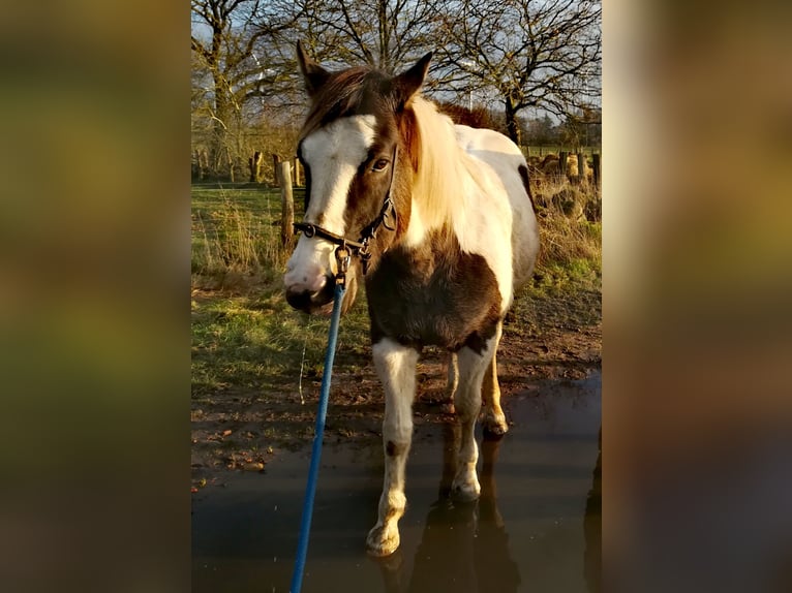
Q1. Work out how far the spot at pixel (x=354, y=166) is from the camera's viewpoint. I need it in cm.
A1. 195 centimetres

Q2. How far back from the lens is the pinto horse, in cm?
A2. 234 centimetres

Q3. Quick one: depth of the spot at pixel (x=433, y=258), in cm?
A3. 240 centimetres

